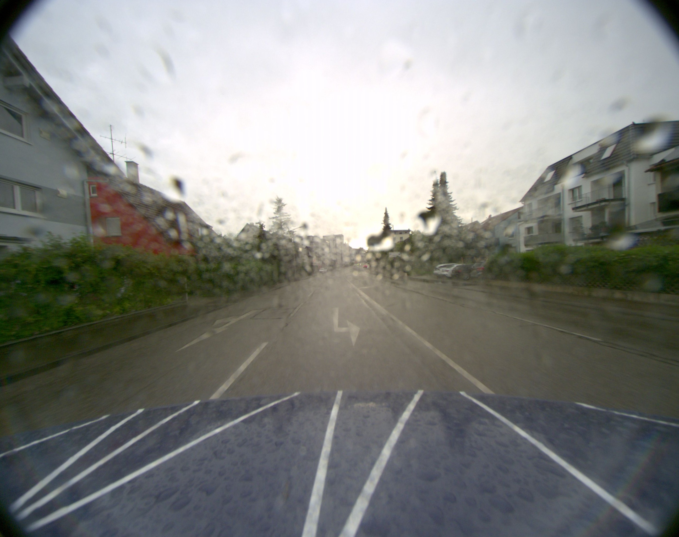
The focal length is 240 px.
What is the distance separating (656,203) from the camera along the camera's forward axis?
51.0ft

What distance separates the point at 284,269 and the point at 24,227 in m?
29.2

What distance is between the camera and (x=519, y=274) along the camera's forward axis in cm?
1323

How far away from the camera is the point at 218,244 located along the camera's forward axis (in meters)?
15.9

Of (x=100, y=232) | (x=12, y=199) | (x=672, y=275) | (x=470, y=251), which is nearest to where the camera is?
(x=672, y=275)

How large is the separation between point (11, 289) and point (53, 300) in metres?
0.69

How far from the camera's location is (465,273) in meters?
21.3

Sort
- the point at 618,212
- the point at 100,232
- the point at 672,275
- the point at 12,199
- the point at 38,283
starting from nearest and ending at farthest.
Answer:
1. the point at 38,283
2. the point at 672,275
3. the point at 12,199
4. the point at 100,232
5. the point at 618,212

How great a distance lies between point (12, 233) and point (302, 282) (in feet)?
79.8

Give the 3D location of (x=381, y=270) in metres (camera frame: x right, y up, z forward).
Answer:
(9.48, 0.16, 55.13)

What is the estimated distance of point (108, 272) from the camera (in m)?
7.02

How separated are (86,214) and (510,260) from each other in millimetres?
21999

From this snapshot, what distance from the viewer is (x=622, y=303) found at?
843 cm

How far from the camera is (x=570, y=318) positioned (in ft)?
33.5

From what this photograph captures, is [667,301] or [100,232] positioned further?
[100,232]

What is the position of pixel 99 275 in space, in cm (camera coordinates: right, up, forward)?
(-689, -13, 680)

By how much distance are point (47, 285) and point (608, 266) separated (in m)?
16.9

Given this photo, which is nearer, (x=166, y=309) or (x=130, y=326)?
(x=130, y=326)

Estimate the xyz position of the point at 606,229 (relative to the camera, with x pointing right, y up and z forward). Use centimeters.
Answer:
(2124, 334, 1909)

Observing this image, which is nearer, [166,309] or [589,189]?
[166,309]

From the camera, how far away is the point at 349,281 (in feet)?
97.0

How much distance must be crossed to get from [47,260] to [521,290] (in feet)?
60.4

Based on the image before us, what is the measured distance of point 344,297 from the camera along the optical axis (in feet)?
44.4
